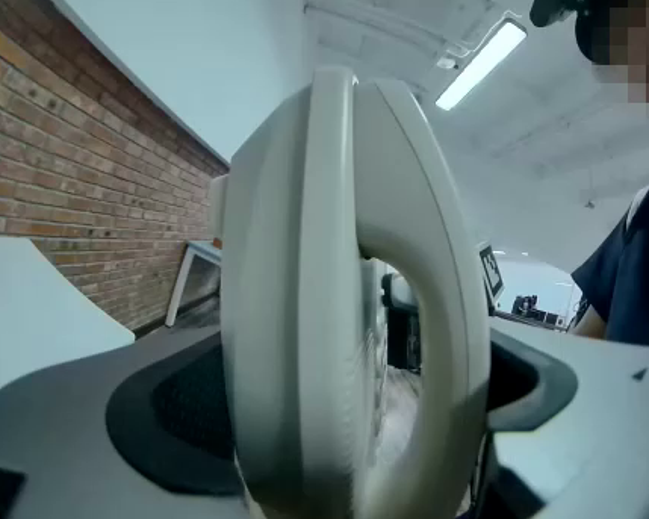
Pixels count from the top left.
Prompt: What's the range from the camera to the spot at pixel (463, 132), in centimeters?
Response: 264.6

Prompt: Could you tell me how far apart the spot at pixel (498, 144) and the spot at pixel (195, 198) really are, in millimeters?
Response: 3859

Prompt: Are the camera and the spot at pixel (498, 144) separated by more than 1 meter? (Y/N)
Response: Y

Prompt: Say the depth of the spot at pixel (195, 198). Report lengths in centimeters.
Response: 156.4

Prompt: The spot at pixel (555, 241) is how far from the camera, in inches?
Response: 130.7

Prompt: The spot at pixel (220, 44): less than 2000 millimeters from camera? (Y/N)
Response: Y

